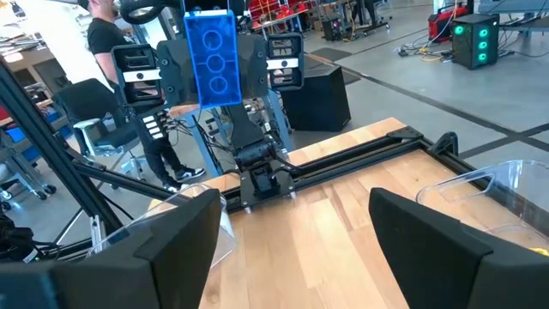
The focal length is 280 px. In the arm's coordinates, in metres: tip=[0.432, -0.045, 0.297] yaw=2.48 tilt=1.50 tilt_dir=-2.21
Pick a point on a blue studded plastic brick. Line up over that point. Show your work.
Blue studded plastic brick: at (210, 27)
Spot straight below the gripper: below the image
Offset right in the image ≈ -0.033 m
Offset up in the image ≈ 0.120 m
Image right, in the arm's axes = (cos(yaw), sin(yaw)) = (cos(2.48), sin(2.48)) = (-0.789, 0.614)
Image up, in the arm's axes = (-sin(yaw), cos(yaw)) = (-0.614, -0.789)
Move = offset right × image right + offset up × image up = -0.033 × (-0.789, 0.614) + 0.120 × (-0.614, -0.789) = (-0.048, -0.115) m
New position = tip + move = (0.432, -0.045) + (-0.048, -0.115) = (0.384, -0.160) m
Length of the move = √((-0.048)² + (-0.115)²) = 0.125 m
Lined up before moving (within 0.02 m)? 0.125 ≥ 0.02, so no
